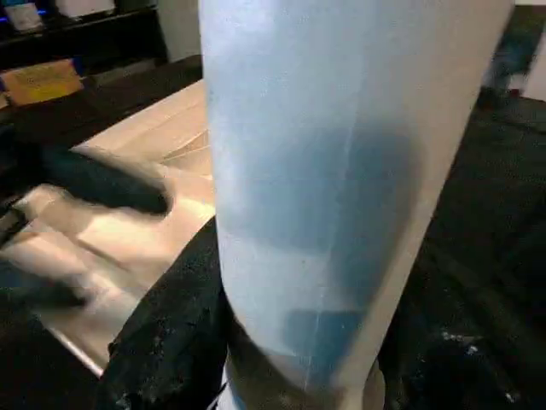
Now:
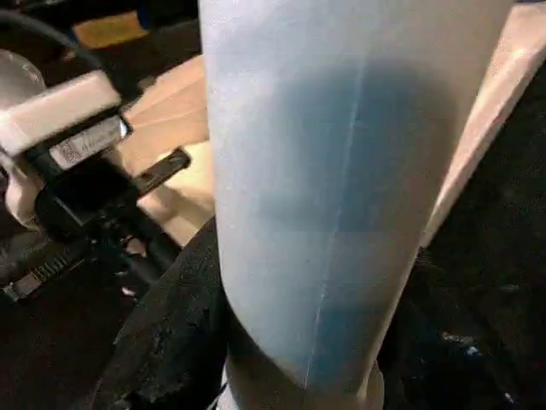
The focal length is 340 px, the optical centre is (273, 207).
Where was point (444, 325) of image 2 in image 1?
on the gripper
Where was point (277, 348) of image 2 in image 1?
moved
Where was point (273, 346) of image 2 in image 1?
moved
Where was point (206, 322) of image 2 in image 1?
on the gripper
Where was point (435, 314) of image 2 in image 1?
on the gripper
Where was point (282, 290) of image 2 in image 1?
moved
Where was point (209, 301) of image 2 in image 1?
on the gripper
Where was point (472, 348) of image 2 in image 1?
on the gripper
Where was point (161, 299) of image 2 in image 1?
on the gripper
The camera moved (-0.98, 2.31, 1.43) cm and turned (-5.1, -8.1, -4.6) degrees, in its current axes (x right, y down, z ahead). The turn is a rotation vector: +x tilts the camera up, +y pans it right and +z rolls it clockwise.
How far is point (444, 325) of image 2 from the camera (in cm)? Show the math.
Same point in image 1: it moves with the camera, so can't triangulate
Estimated depth ≈ 6.3 cm
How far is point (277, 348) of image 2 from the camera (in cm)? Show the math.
Same point in image 1: it moved, so can't triangulate
Estimated depth ≈ 7.0 cm
